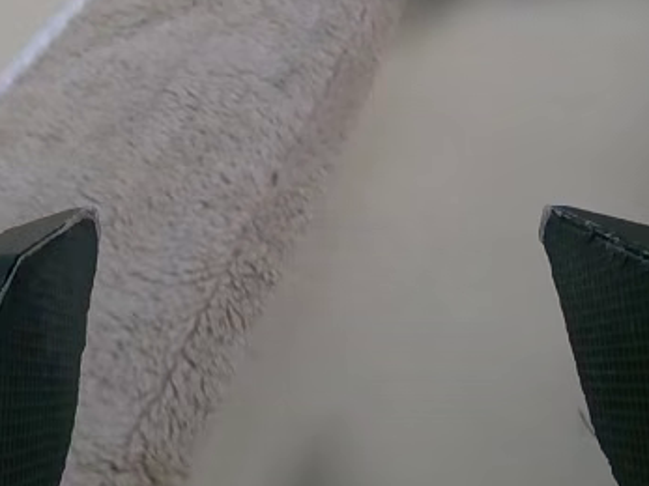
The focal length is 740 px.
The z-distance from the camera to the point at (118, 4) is 23.1 cm.
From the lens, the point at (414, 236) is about 16.2 cm away.
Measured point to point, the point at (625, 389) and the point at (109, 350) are 9.7 cm apart.
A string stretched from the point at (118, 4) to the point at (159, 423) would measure 14.9 cm.
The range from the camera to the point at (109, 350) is 14.7 cm.
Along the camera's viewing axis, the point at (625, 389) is 8.7 cm out.
